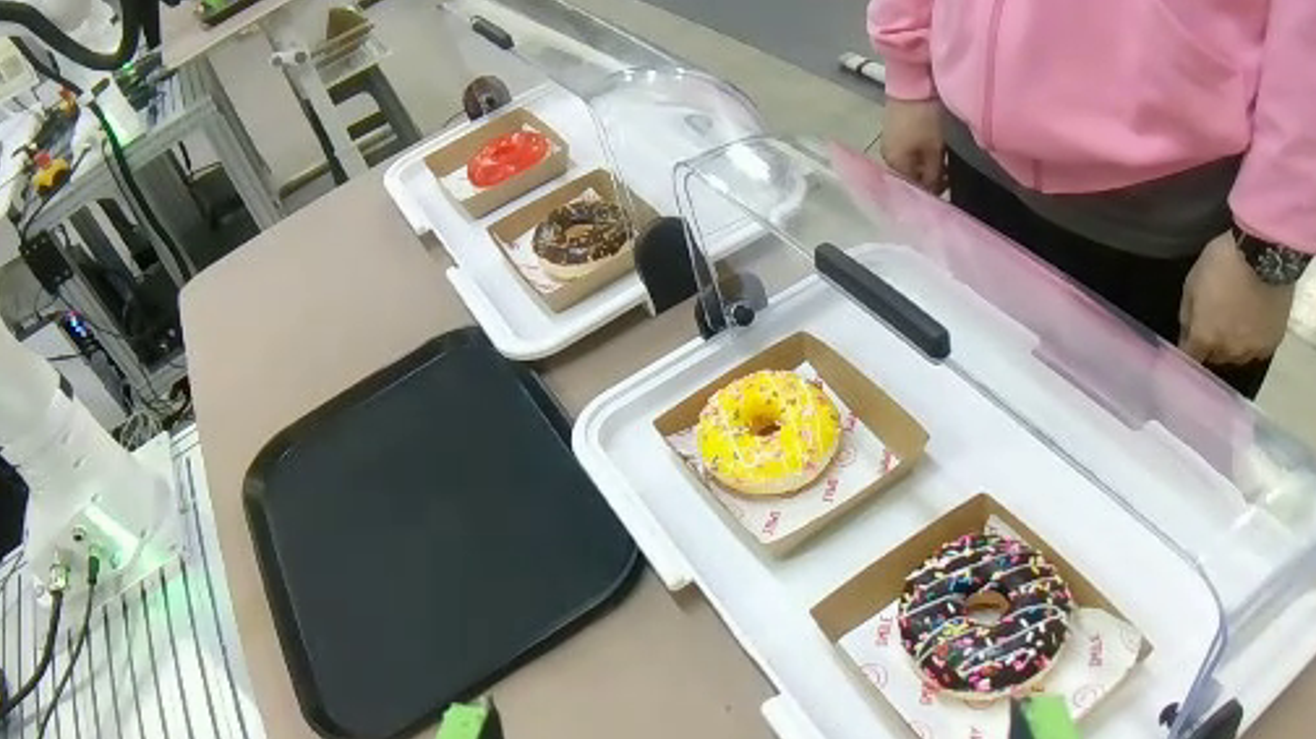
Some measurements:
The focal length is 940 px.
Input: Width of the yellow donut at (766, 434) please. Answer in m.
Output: 0.092 m.
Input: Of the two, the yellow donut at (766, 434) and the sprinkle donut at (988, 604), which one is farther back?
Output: The yellow donut.
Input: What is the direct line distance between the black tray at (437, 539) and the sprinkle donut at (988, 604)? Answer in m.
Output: 0.390 m.
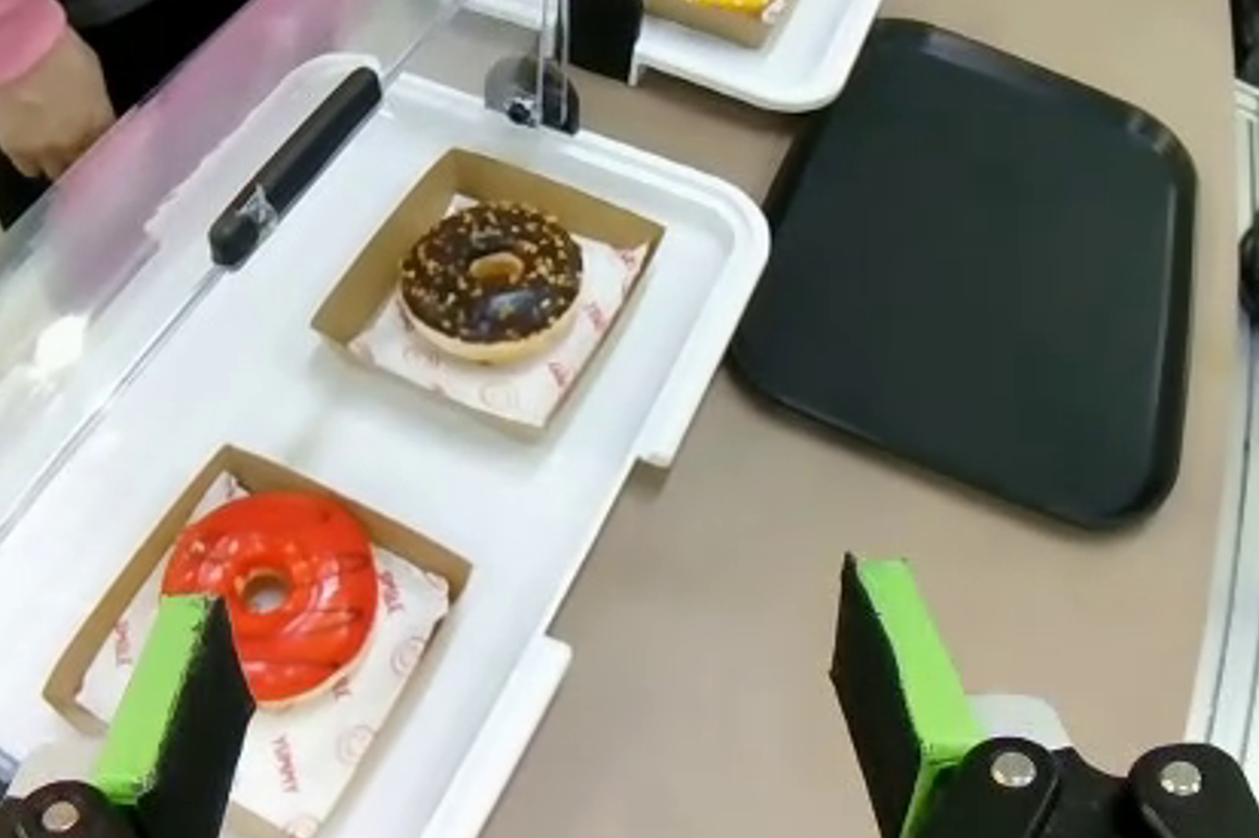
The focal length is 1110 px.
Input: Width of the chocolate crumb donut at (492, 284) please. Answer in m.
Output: 0.090 m.
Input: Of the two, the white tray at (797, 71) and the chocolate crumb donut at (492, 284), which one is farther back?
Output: The white tray.
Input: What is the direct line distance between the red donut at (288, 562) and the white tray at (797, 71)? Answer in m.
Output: 0.451 m.
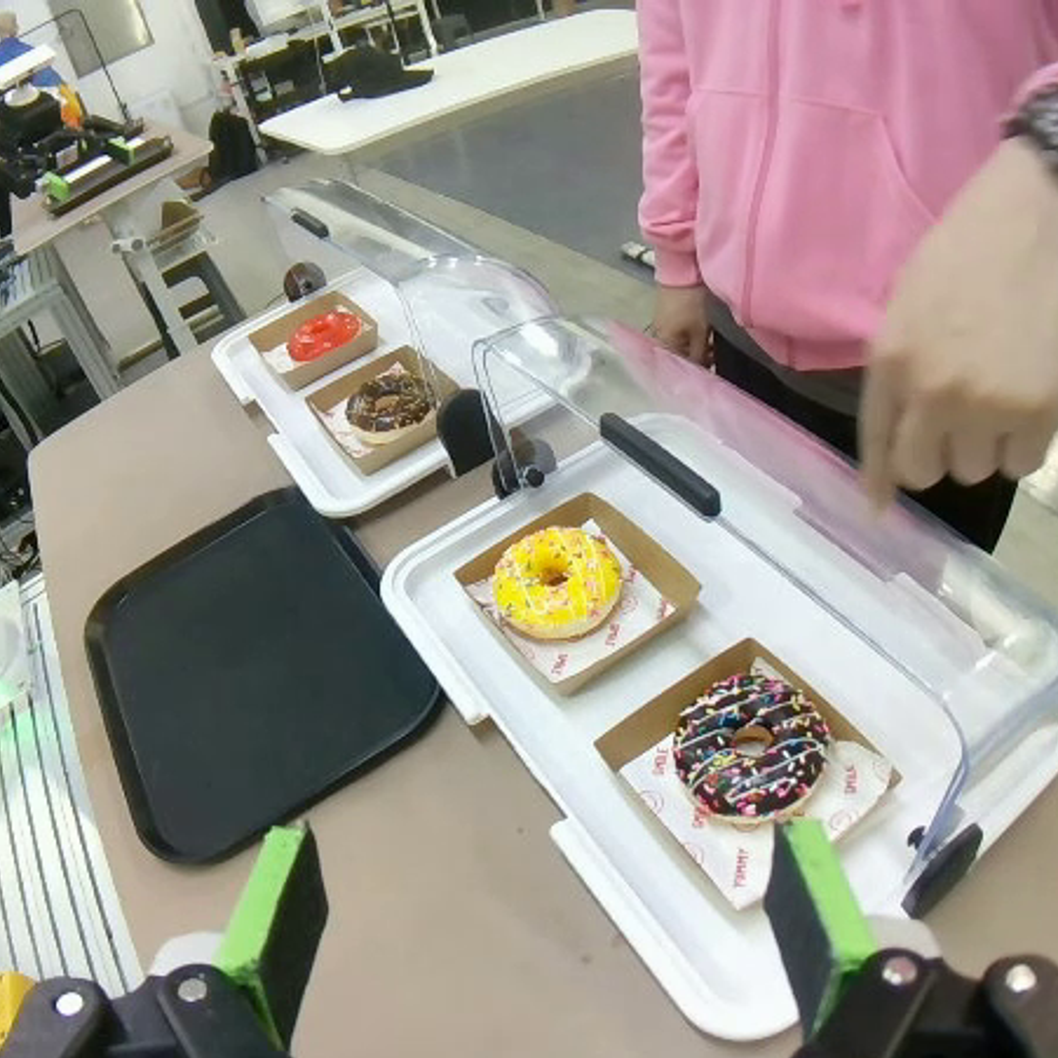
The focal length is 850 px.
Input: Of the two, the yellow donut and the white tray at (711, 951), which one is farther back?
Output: The yellow donut.
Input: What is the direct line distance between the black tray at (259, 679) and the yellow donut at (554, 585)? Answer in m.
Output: 0.249 m.
